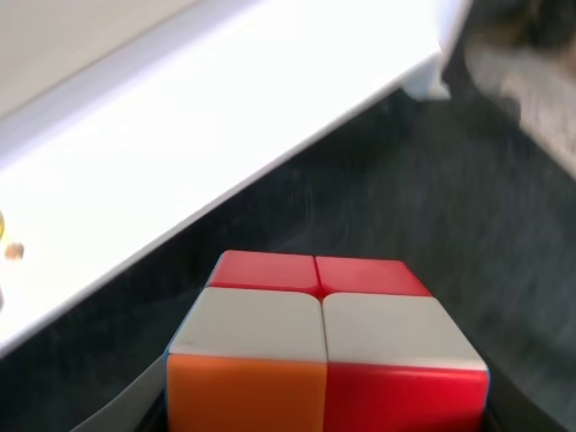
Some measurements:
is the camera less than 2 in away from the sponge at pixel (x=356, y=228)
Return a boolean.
sponge not visible
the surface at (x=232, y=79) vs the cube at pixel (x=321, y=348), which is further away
the surface at (x=232, y=79)
